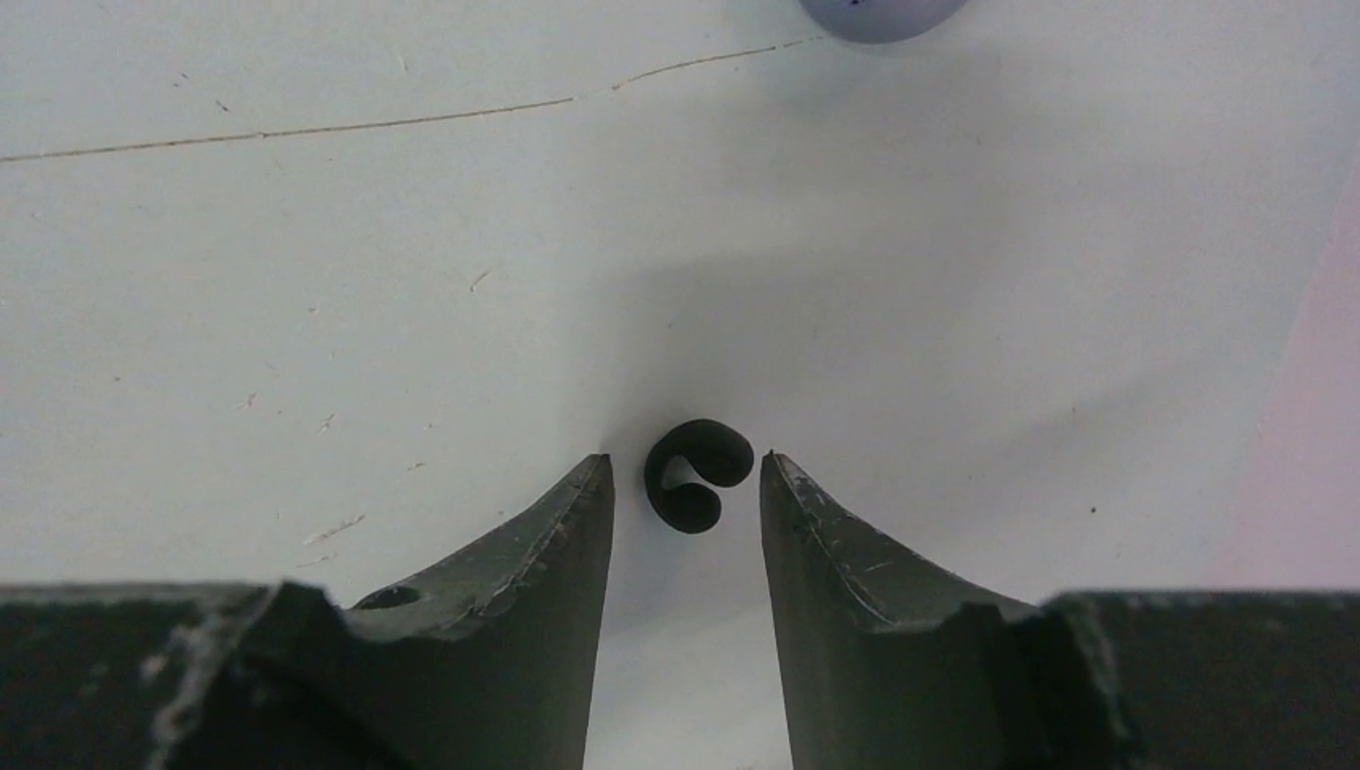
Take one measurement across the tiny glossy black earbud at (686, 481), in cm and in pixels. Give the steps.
Actual size ≈ 2.6 cm
Opposite edges: (661, 519), (725, 425)
Size in the image = √((725 − 661)² + (519 − 425)²) = 114 px
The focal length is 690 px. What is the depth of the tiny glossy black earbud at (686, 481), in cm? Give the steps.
Distance = focal length × actual size / size in the image = 690 × 2.6 / 114 = 15.7 cm
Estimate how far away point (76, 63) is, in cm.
8.7
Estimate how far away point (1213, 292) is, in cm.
30.2
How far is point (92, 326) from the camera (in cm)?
9.6
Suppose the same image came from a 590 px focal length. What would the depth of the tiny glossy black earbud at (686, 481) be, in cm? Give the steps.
Distance = focal length × actual size / size in the image = 590 × 2.6 / 114 = 13.5 cm
